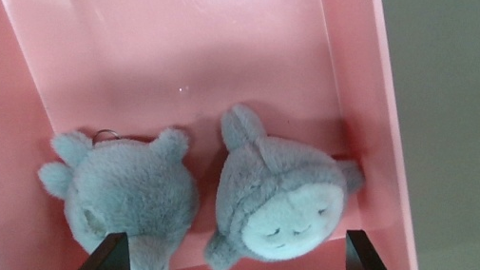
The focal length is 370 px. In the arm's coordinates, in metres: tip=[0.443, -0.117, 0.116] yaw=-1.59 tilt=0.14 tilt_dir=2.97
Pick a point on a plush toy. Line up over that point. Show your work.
Plush toy: at (283, 192)
Going straight down, the gripper lands at: (245, 175)
Gap right in the image ≈ 0.023 m
Gap up in the image ≈ -0.009 m
Image right, in the arm's axes = (cos(yaw), sin(yaw)) = (cos(-1.59), sin(-1.59)) = (-0.019, -1.000)
Image up, in the arm's axes = (-sin(yaw), cos(yaw)) = (1.000, -0.019)
Move = gap right × image right + gap up × image up = 0.023 × (-0.019, -1.000) + (-0.009) × (1.000, -0.019) = (-0.009, -0.023) m
Goal = tip + move = (0.443, -0.117) + (-0.009, -0.023) = (0.434, -0.140) m
Distance to move = √((-0.009)² + (-0.023)²) = 0.025 m
Lined up before the move (within 0.02 m)? 0.025 ≥ 0.02, so no
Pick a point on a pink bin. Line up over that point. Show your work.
Pink bin: at (133, 5)
Going straight down, the gripper lands at: (245, 175)
Gap right in the image ≈ -0.079 m
Gap up in the image ≈ 0.102 m
Image right, in the arm's axes = (cos(yaw), sin(yaw)) = (cos(-1.59), sin(-1.59)) = (-0.019, -1.000)
Image up, in the arm's axes = (-sin(yaw), cos(yaw)) = (1.000, -0.019)
Move = gap right × image right + gap up × image up = -0.079 × (-0.019, -1.000) + 0.102 × (1.000, -0.019) = (0.104, 0.077) m
Goal = tip + move = (0.443, -0.117) + (0.104, 0.077) = (0.547, -0.040) m
Distance to move = √(0.104² + 0.077²) = 0.129 m
Lined up before the move (within 0.02 m)? 0.129 ≥ 0.02, so no
